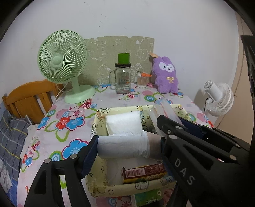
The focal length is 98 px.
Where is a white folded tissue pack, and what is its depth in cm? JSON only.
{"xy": [123, 123], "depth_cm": 18.2}
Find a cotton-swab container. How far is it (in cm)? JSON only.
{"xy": [141, 80], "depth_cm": 48.5}
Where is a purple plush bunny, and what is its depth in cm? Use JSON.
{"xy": [165, 75], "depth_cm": 43.7}
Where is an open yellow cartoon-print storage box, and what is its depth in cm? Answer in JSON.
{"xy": [102, 189], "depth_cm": 7.8}
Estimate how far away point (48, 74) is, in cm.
25.9
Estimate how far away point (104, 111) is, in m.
0.19
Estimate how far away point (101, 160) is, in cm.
14.0
